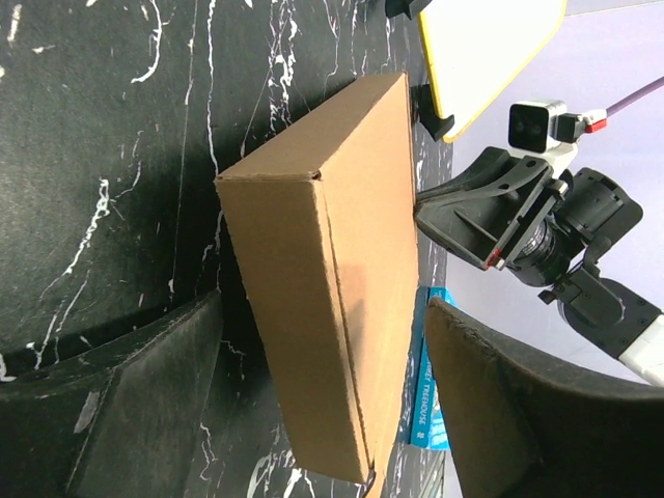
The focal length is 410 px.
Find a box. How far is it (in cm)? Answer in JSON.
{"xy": [316, 204], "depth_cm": 10.6}
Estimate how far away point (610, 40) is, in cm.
64.2
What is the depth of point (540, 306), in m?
0.659
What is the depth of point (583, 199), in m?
0.374
